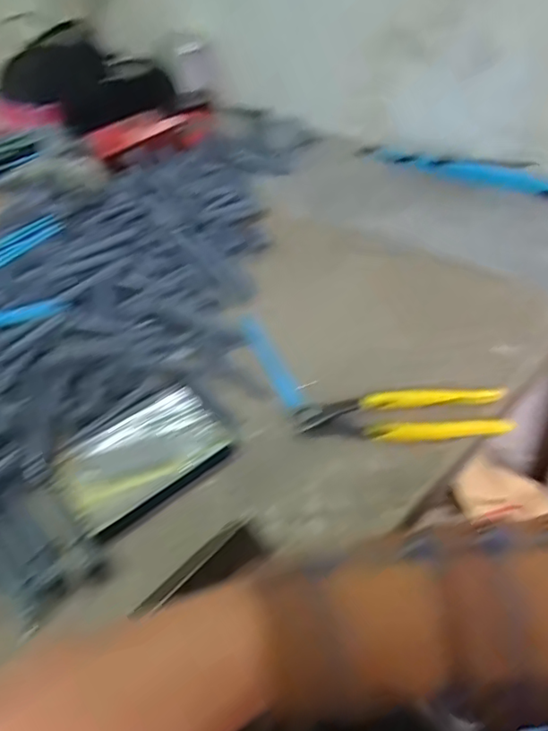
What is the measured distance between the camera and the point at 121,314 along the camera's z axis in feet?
1.829

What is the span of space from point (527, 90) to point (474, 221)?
0.157 metres

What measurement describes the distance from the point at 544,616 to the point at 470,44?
644mm

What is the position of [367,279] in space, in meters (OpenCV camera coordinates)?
(0.097, -0.090, 0.603)

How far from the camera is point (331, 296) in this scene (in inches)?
24.82

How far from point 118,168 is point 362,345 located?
0.368m

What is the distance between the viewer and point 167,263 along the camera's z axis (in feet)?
2.063

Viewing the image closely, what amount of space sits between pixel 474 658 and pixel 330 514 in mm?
211

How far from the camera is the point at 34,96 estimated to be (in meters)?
1.084

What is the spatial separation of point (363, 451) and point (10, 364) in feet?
1.029

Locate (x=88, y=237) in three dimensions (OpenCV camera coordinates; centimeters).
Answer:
(-20.2, -13.9, 63.0)

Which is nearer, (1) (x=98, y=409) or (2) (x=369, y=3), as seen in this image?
(1) (x=98, y=409)

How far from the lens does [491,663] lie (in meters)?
0.214

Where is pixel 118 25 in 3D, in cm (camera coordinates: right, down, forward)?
(-25.9, -56.7, 96.6)

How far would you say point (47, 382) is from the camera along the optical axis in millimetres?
504

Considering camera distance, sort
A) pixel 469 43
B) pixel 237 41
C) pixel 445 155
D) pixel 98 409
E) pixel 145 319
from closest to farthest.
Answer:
pixel 98 409
pixel 145 319
pixel 469 43
pixel 445 155
pixel 237 41

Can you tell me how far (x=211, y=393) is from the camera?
0.511 metres

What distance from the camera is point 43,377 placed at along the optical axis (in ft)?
1.661

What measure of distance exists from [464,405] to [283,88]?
621 millimetres

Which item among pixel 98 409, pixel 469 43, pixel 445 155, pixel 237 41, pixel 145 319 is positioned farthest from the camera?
pixel 237 41

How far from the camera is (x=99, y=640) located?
21.5 cm

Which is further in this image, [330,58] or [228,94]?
[228,94]
